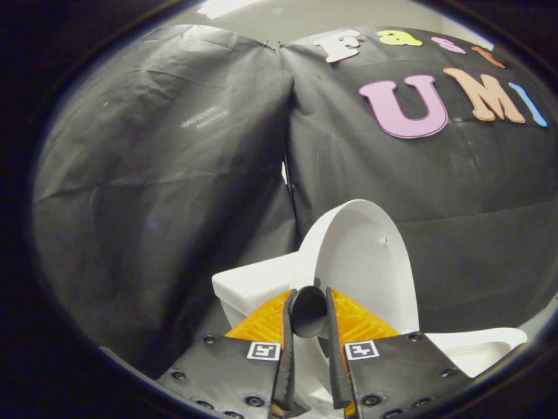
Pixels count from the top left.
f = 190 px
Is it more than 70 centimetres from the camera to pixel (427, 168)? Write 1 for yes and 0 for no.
0

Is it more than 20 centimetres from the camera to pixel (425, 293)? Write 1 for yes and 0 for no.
1

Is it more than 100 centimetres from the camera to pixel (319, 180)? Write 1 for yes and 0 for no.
0

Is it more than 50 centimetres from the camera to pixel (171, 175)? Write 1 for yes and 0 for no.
0

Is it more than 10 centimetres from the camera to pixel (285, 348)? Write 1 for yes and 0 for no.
0

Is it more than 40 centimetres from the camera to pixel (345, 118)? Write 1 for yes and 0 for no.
1

